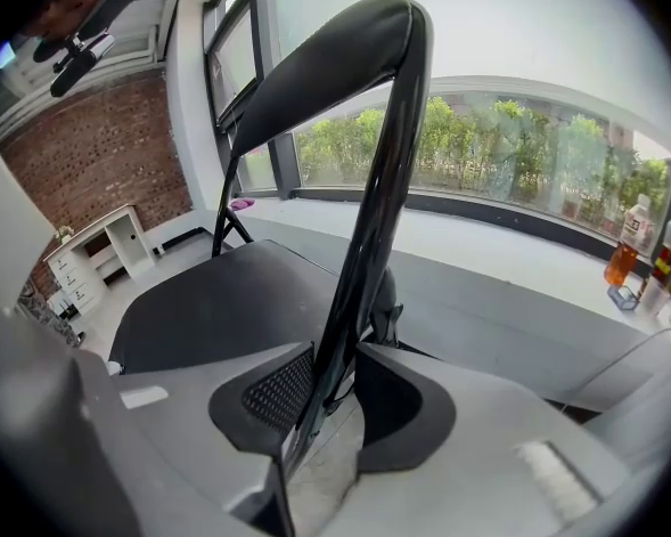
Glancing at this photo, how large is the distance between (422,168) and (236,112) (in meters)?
1.229

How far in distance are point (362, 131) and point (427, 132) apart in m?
0.253

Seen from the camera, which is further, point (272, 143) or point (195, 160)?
point (195, 160)

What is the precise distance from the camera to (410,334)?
0.404 m

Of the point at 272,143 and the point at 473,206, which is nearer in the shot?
the point at 473,206

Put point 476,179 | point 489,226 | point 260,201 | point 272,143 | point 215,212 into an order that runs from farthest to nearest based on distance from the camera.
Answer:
point 215,212 → point 260,201 → point 272,143 → point 476,179 → point 489,226

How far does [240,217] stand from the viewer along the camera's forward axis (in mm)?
776

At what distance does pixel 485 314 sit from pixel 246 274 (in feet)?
1.422

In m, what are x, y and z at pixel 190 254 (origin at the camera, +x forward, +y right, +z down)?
(1.474, -1.490, -0.130)

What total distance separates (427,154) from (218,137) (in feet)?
5.386

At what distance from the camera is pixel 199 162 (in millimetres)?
1080

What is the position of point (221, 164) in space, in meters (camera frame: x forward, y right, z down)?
(1.222, -1.012, -0.912)

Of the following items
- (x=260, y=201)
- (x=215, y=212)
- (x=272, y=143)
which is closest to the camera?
(x=272, y=143)

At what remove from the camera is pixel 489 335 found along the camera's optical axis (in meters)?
0.267

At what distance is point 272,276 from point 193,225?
259.0 centimetres

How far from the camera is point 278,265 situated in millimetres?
290

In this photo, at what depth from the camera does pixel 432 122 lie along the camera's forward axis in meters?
0.399

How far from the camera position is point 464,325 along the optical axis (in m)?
0.296

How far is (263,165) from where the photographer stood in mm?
1136

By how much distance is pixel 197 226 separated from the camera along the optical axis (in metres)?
2.004

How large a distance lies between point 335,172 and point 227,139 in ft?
4.040

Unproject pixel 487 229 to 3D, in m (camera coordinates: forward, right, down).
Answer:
(0.352, 0.387, -0.096)

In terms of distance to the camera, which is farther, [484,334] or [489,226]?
[489,226]
